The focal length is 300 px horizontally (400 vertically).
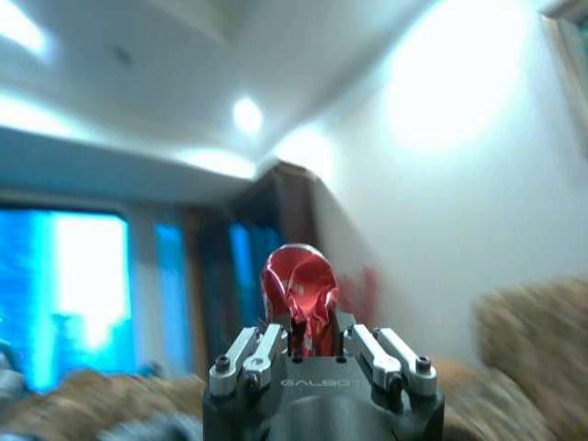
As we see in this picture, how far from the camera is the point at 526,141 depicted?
1.365 meters

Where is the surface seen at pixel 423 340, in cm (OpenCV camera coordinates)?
(72.5, 49.1, 168.7)

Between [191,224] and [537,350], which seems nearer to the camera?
[537,350]

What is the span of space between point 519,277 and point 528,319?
408mm

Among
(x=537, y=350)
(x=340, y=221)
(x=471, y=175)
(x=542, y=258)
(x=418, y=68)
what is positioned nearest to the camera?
(x=537, y=350)

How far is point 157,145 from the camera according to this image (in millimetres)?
2168

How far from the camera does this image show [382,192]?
1.923 meters

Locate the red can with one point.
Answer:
(299, 294)

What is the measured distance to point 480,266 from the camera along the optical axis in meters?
1.489

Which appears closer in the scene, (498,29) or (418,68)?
(498,29)

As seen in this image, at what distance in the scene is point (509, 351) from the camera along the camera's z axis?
1.062 meters

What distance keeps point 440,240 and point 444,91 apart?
0.622 meters

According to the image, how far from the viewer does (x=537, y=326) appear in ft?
3.329

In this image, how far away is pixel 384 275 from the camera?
6.220 ft

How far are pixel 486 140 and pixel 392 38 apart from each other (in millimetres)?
730

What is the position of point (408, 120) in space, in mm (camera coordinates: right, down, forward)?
(684, -478, 1805)

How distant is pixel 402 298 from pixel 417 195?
0.471 metres

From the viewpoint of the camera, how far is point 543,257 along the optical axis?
1.308 meters
